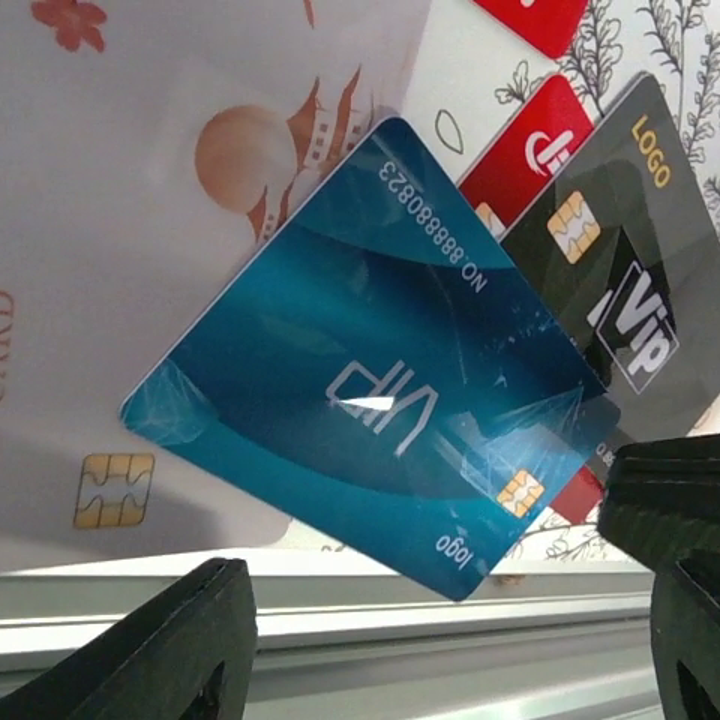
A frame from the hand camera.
Would shoving the white VIP card at (102, 135) rightward bring it closer to the middle of the picture?
yes
In a coordinate system for this image where y increases upward, would the blue VIP card at (377, 386) get a higher y value than the red card at (545, 134)?
no
If this picture were rotated 180 degrees, would the blue VIP card at (377, 386) end up to the right or left of the black VIP card at (611, 243)?
right
Suppose the picture is shown in a mirror. Does the white VIP card at (102, 135) then appear on the left?
no
To stretch a string straight from the camera to one object, which needs the longer string, the white VIP card at (102, 135) or the black VIP card at (611, 243)?
the black VIP card
If you ran a tape measure from the lens to each object, which of the red card at (545, 134) or the white VIP card at (102, 135) would give the larger reading?
the red card
